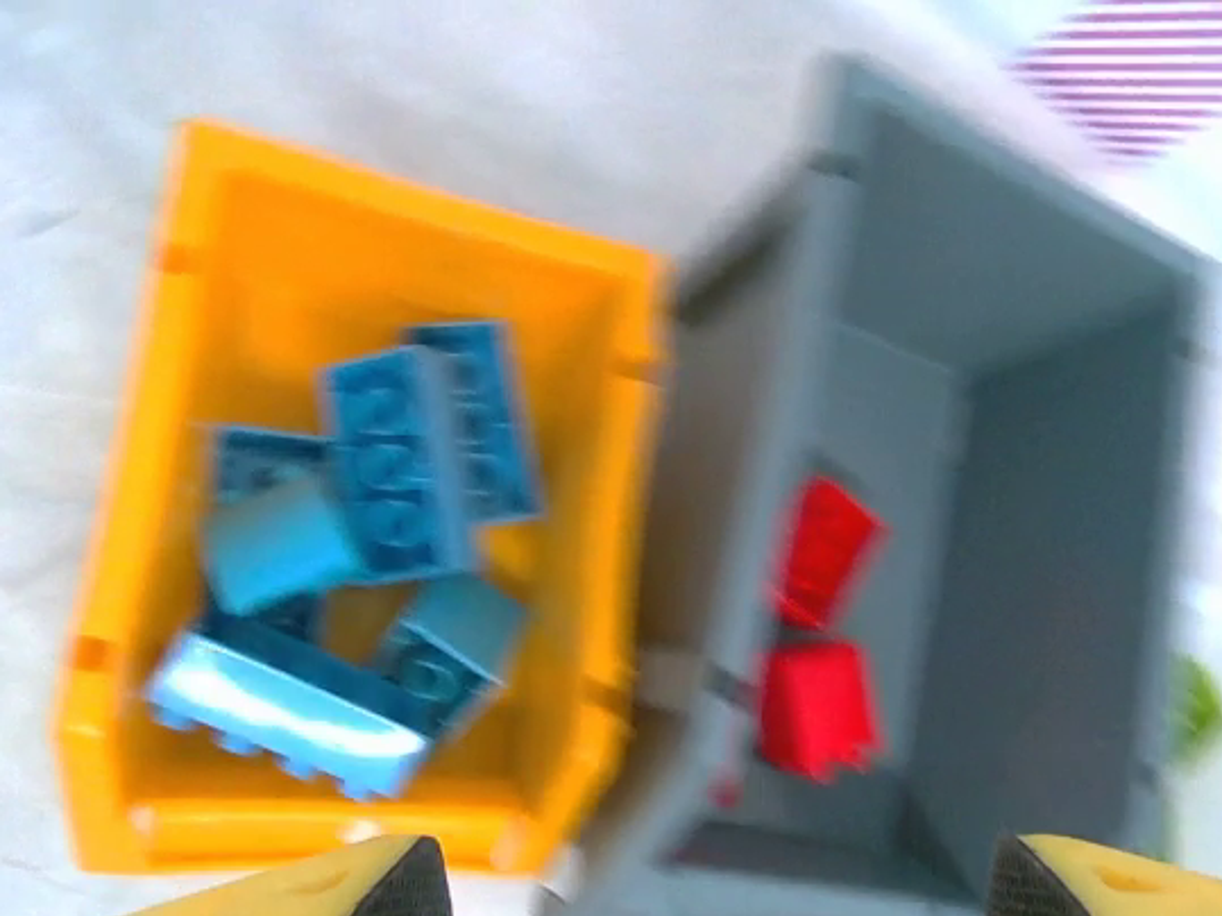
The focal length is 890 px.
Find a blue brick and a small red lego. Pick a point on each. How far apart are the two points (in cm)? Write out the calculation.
Blue brick: pixel (450, 645), depth ≈ 25.1 cm
Small red lego: pixel (833, 531), depth ≈ 32.7 cm
Gap across the image ≈ 12.3 cm
Depth gap = 32.7 - 25.1 = 7.6 cm
Straight-line distance = √(gap across the image² + depth gap²) = √(12.3² + 7.6²) = 14.5 cm
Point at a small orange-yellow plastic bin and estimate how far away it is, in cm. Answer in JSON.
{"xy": [300, 259], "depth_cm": 23.9}
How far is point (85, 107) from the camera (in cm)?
26.0
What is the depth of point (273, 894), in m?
0.075
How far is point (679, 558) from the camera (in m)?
0.245
